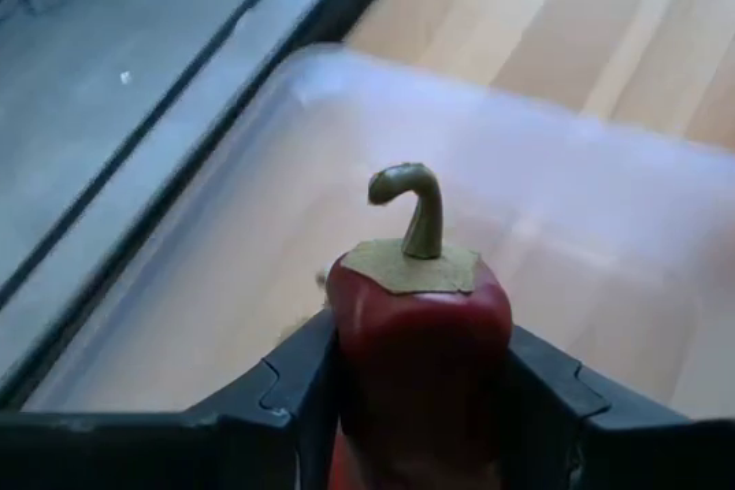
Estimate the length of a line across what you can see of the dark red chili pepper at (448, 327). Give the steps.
Physical size ≈ 3.3 cm
Endpoints: (336, 327), (511, 327)
Size in pixels = 511 - 336 = 175 px
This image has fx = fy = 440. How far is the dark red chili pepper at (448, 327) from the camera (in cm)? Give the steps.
Depth = focal length × physical size / size in pixels = 440 × 3.3 / 175 = 8.3 cm
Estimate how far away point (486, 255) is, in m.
0.198
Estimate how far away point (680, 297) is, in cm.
17.2
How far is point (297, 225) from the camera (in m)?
0.225
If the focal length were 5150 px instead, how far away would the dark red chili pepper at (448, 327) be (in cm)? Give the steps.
Depth = focal length × physical size / size in pixels = 5150 × 3.3 / 175 = 97.1 cm
